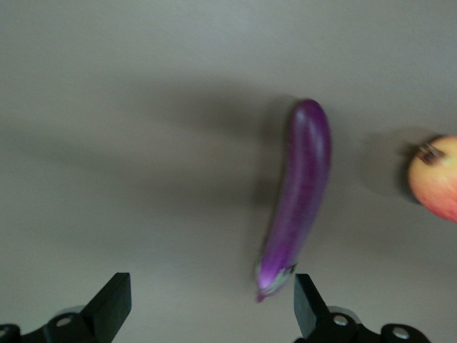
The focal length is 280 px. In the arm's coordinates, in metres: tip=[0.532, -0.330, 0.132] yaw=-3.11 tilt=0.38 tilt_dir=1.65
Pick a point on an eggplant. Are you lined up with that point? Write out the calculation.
Eggplant: pixel (300, 194)
Going straight down, the gripper lands at: (217, 173)
Offset right in the image ≈ 0.081 m
Offset up in the image ≈ -0.010 m
Image right, in the arm's axes = (cos(yaw), sin(yaw)) = (cos(-3.11), sin(-3.11)) = (-1.000, -0.032)
Image up, in the arm's axes = (-sin(yaw), cos(yaw)) = (0.032, -1.000)
Move = offset right * image right + offset up * image up = 0.081 * (-1.000, -0.032) + (-0.010) * (0.032, -1.000) = (-0.081, 0.007) m
Goal = tip + move = (0.532, -0.330) + (-0.081, 0.007) = (0.451, -0.323) m
Distance to move = sqrt((-0.081)^2 + 0.007^2) = 0.081 m
Lined up (within 0.02 m)? 0.081 >= 0.02, so no
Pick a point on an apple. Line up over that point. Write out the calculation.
Apple: pixel (435, 179)
Going straight down, the gripper lands at: (217, 173)
Offset right in the image ≈ 0.200 m
Offset up in the image ≈ 0.009 m (as if seen from straight overhead; perspective puts the point's pixel below the landing spot)
Image right, in the arm's axes = (cos(yaw), sin(yaw)) = (cos(-3.11), sin(-3.11)) = (-1.000, -0.032)
Image up, in the arm's axes = (-sin(yaw), cos(yaw)) = (0.032, -1.000)
Move = offset right * image right + offset up * image up = 0.200 * (-1.000, -0.032) + 0.009 * (0.032, -1.000) = (-0.200, -0.015) m
Goal = tip + move = (0.532, -0.330) + (-0.200, -0.015) = (0.332, -0.345) m
Distance to move = sqrt((-0.200)^2 + (-0.015)^2) = 0.201 m
Lined up before the move (within 0.02 m)? 0.201 >= 0.02, so no
